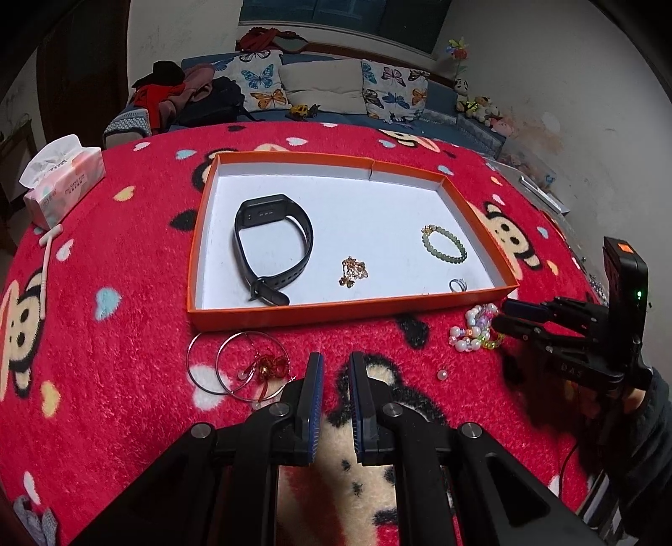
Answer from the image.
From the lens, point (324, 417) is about 5.9 inches away.
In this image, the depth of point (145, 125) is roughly 27.7 inches.
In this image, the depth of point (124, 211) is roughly 8.0 inches.
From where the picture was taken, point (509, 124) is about 57.4 inches away.
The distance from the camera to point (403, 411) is 3.0 inches.
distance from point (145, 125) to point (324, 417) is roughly 49.9 inches
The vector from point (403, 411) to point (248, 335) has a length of 4.9 inches.
